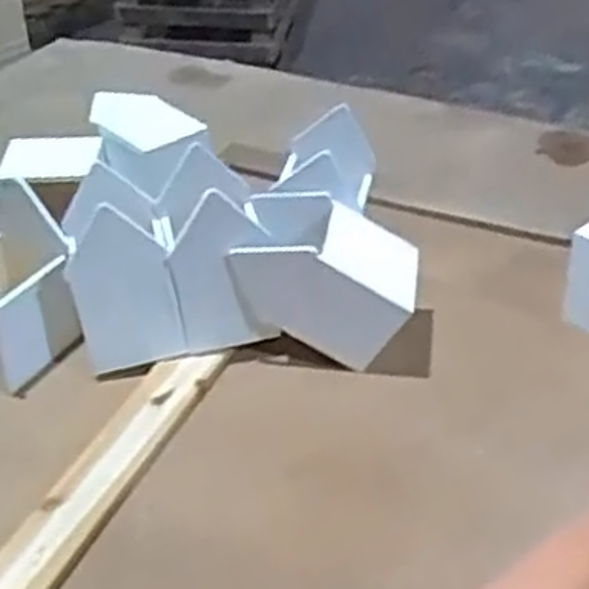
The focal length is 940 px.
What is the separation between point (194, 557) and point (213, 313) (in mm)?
214

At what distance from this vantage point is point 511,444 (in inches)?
29.58

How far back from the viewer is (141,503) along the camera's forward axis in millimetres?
691

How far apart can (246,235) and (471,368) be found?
0.229m

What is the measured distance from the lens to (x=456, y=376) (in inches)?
32.14

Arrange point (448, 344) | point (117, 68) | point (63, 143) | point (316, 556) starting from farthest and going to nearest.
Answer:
point (117, 68) > point (63, 143) > point (448, 344) > point (316, 556)

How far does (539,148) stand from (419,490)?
58.3 centimetres

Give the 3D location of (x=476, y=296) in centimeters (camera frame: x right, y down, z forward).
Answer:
(17.4, 0.2, 89.6)

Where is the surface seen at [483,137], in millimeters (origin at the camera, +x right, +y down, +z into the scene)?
(238, -197, 1170)

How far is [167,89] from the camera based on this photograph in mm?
1347

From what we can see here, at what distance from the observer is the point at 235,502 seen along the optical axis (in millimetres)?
711

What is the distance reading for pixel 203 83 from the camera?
1.291 meters

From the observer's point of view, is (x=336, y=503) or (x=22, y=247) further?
(x=22, y=247)

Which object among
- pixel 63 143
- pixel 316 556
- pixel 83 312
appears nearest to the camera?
pixel 316 556

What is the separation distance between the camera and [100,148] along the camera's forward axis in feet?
3.303

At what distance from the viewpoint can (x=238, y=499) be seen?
71.2 cm

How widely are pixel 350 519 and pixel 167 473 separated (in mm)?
141

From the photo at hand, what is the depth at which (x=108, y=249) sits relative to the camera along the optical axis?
2.430 feet

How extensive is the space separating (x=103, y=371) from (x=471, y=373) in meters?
0.314

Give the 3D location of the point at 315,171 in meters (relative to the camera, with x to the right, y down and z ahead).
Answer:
(0.018, -0.107, 0.808)

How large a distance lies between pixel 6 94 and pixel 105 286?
0.617 metres

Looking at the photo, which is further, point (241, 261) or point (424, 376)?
point (424, 376)

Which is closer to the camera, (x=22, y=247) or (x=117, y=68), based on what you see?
(x=22, y=247)
